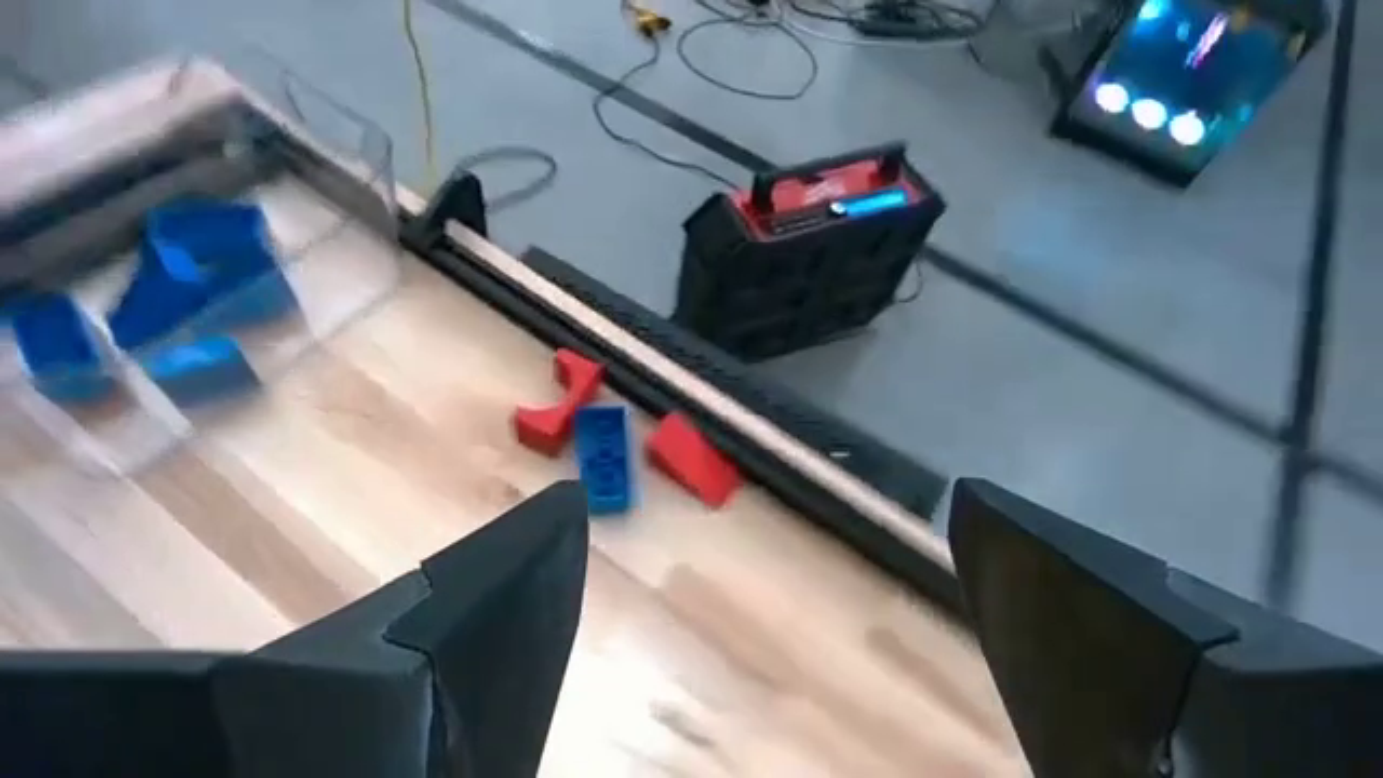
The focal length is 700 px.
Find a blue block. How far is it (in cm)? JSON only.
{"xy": [601, 420], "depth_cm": 44.2}
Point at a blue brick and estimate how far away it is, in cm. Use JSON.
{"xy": [199, 370], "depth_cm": 40.5}
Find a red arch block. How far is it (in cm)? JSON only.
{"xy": [541, 422], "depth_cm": 42.3}
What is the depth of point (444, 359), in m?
0.471
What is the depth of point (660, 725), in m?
0.367
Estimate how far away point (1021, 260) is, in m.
1.930
